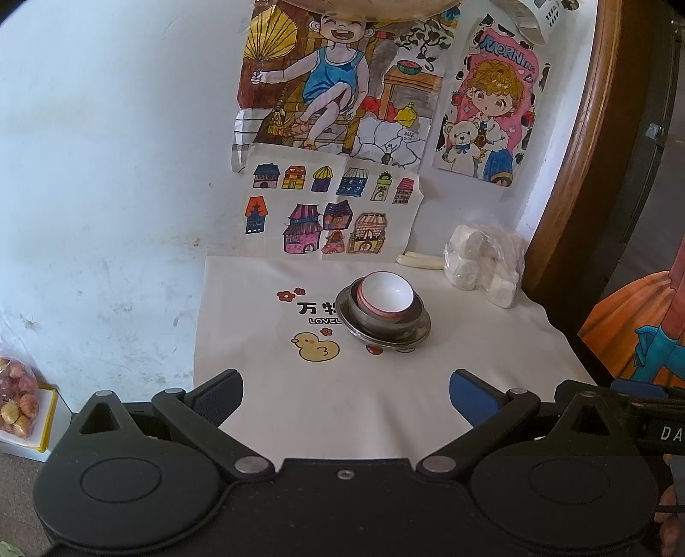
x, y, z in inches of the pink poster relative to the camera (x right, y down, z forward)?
12.4, -15.3, 22.6
